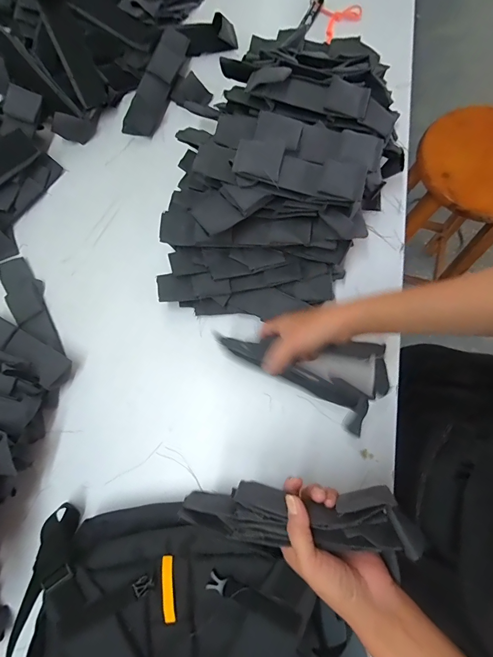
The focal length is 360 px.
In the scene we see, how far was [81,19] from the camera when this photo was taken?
0.613m

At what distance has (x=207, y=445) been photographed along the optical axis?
1.588ft

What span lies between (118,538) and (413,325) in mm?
394

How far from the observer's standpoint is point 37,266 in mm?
552

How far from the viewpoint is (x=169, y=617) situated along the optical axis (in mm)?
372

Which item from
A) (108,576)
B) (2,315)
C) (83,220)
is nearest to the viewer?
(108,576)

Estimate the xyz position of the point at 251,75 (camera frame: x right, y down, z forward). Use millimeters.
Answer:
(6, -330, 464)

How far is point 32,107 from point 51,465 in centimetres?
55.9

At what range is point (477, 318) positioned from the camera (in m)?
0.336

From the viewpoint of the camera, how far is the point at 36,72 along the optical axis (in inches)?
23.31

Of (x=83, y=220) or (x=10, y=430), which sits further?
(x=83, y=220)

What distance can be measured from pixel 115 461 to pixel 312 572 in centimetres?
29.8

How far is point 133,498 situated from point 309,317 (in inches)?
12.76

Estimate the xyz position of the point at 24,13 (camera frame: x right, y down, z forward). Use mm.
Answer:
(-392, -557, 629)

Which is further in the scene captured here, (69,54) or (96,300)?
(69,54)

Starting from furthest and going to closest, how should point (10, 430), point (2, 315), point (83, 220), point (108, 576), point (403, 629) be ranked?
1. point (83, 220)
2. point (2, 315)
3. point (10, 430)
4. point (108, 576)
5. point (403, 629)

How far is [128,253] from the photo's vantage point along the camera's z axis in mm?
558

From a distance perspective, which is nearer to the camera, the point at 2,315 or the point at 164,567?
the point at 164,567

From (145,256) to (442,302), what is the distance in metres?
0.416

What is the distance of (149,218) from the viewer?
0.582 metres

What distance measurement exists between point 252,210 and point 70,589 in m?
0.452

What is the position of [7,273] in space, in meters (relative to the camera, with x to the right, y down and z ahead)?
(-0.370, -0.085, 0.552)

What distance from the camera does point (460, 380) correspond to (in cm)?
48.7
